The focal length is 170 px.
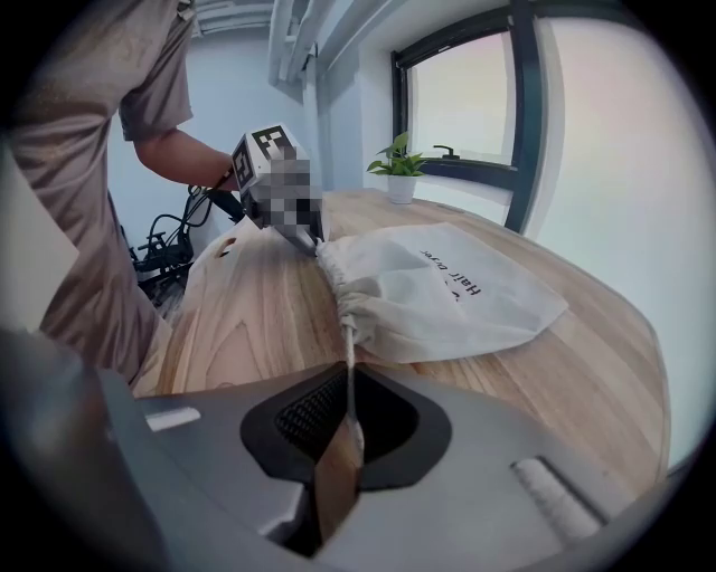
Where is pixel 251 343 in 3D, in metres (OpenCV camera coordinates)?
(-0.093, 0.053, 0.128)

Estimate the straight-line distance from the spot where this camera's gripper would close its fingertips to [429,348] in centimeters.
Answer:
5.7

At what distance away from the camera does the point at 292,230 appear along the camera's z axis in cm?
21.5

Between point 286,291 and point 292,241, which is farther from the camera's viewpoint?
point 292,241

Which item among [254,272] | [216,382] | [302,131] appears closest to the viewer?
[216,382]

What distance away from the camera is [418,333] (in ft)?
0.369

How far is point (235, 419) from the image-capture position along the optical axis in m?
0.041

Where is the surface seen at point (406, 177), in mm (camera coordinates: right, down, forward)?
(158, -344, 488)

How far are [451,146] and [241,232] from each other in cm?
110.4

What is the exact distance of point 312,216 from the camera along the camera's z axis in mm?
254

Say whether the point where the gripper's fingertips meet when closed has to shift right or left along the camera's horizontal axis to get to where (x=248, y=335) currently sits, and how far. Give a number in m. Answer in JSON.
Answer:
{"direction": "left", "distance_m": 0.092}

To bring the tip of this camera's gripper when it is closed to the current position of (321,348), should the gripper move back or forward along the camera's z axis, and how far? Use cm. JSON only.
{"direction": "forward", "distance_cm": 2.0}

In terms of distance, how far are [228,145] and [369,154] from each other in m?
1.479

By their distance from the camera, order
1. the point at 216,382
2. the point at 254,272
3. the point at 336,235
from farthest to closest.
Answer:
the point at 336,235
the point at 254,272
the point at 216,382

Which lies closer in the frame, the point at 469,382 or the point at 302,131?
the point at 469,382

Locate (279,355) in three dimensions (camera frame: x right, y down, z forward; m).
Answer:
(-0.062, 0.058, 0.120)

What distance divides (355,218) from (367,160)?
919mm

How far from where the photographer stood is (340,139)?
1.178 meters

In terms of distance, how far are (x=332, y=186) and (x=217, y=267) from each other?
170.9cm

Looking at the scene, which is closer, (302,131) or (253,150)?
(253,150)

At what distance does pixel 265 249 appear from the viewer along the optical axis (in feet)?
0.940

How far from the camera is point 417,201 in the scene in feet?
1.949

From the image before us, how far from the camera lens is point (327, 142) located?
1.377 metres

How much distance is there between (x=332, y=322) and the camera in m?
0.148

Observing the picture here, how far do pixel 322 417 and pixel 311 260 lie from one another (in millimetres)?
202

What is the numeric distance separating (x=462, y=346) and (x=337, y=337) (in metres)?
0.097

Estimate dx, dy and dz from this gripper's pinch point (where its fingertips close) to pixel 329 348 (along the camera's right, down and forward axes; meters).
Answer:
(-0.015, -0.001, 0.020)
